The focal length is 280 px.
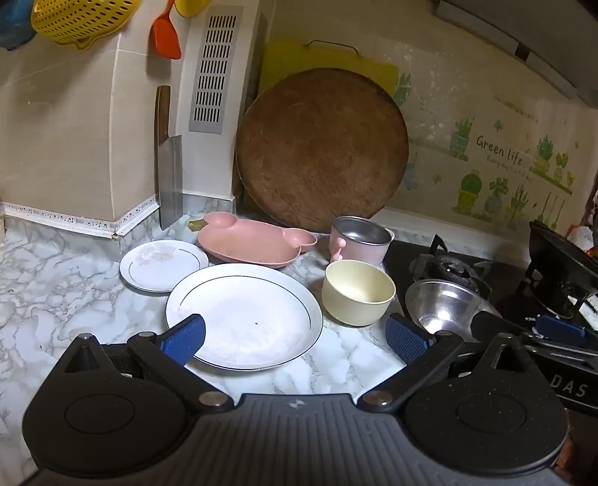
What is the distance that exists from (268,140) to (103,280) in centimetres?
42.7

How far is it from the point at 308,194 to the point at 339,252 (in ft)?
0.614

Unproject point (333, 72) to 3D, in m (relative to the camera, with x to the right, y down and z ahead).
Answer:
(0.077, -0.362, 0.492)

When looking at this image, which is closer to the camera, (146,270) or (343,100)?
(146,270)

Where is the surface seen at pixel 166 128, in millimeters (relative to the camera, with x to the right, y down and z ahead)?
(-260, -241, 485)

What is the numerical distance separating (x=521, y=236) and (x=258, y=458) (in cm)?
113.6

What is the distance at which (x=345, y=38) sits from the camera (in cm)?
56.7

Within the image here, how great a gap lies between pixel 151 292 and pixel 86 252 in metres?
0.187

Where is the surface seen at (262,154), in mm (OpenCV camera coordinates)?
(-71, -204, 582)

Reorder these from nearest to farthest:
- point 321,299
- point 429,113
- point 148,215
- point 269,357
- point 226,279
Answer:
1. point 269,357
2. point 226,279
3. point 321,299
4. point 148,215
5. point 429,113

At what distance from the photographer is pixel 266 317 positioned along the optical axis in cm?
38.8

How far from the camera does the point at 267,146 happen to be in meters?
0.572

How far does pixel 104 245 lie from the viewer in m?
0.417

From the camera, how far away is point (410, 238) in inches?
30.22

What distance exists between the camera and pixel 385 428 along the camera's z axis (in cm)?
4.9

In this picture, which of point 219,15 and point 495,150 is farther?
point 495,150

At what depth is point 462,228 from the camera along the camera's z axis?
790 millimetres

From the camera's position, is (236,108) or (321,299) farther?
(236,108)

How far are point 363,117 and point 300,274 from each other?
35.9cm

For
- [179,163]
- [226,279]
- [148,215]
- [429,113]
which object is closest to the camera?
[226,279]

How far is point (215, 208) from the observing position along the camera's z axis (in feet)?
2.138

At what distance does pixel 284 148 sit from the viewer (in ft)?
1.895

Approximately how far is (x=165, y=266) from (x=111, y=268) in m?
0.104
